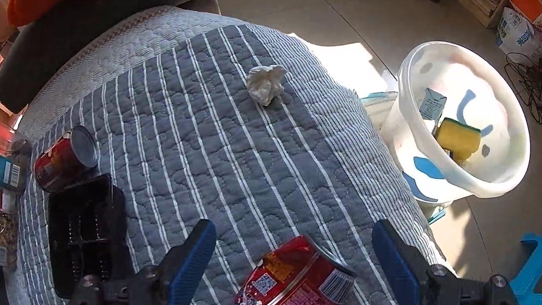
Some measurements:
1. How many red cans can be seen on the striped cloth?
Two red cans
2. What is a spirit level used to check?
A spirit level is used to check whether a surface is level or upright.
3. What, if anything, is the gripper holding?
The gripper's fingers are open and do not appear to be holding anything.
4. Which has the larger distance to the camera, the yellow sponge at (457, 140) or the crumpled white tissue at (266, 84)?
the yellow sponge
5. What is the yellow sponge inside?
A white bin with blue spots
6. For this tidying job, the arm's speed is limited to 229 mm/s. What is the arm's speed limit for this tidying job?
The arm's speed limit is 229 mm/s.
